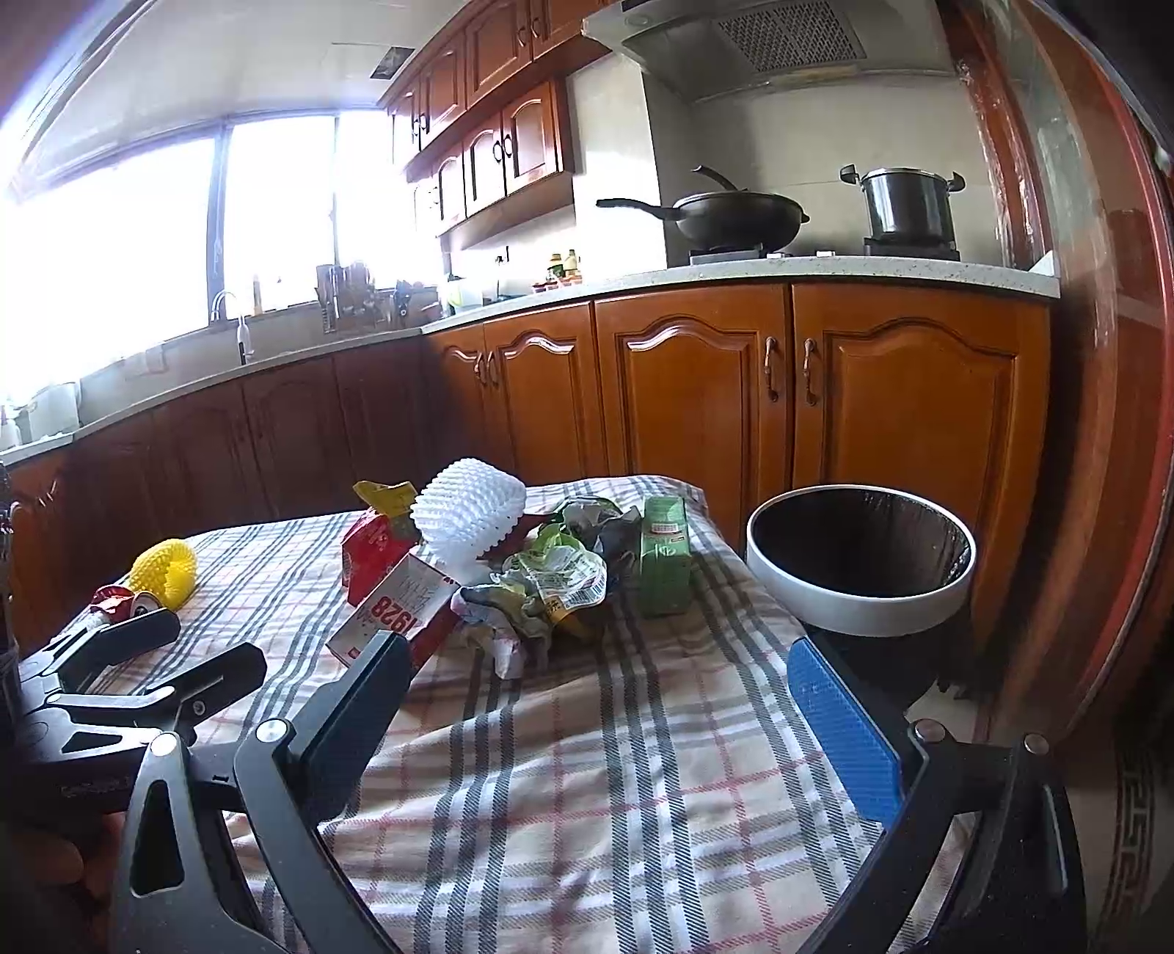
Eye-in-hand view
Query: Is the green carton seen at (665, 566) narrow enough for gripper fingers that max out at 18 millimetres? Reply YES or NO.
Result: NO
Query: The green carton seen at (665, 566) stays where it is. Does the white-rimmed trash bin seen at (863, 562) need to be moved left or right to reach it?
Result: left
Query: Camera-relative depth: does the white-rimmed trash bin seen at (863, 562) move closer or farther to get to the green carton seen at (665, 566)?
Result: closer
